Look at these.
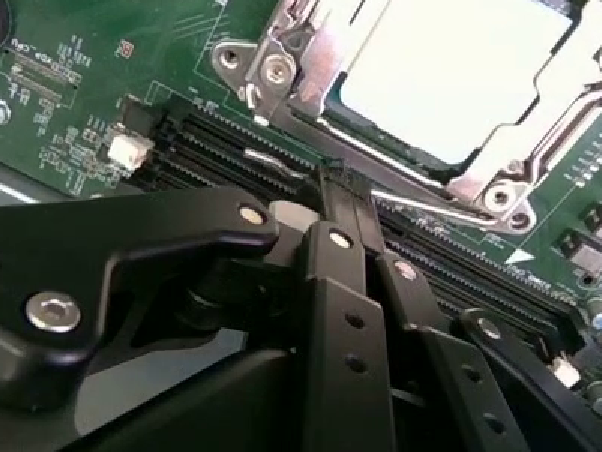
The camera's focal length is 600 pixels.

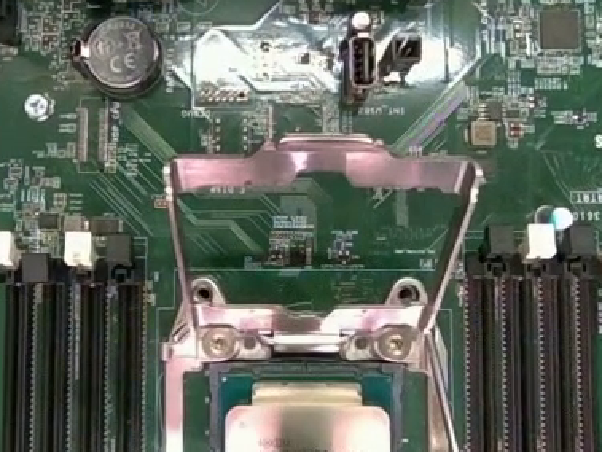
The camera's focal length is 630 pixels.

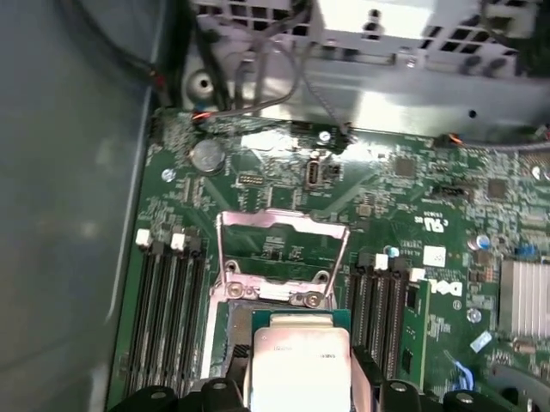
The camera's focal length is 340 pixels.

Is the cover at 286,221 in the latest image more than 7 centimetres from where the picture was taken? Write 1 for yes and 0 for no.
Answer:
1
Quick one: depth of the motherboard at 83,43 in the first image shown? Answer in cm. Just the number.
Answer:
15.6
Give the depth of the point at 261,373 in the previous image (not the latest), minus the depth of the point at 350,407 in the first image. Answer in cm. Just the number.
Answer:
9.0
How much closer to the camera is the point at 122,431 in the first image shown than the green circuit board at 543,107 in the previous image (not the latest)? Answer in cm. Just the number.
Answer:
11.3
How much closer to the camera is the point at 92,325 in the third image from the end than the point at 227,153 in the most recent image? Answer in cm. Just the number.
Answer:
14.0
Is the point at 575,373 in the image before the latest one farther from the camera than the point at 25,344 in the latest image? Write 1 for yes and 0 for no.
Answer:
1
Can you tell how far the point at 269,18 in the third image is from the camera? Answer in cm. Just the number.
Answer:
21.4
